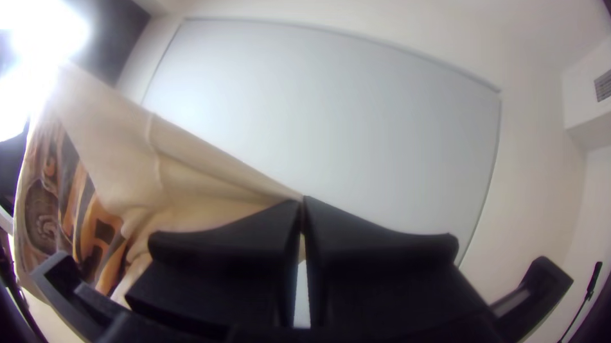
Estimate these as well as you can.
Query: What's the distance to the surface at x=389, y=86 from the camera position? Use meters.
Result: 0.537 meters
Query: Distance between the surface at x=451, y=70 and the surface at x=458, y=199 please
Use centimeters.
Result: 38.9 centimeters
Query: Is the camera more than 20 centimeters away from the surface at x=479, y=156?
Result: Yes
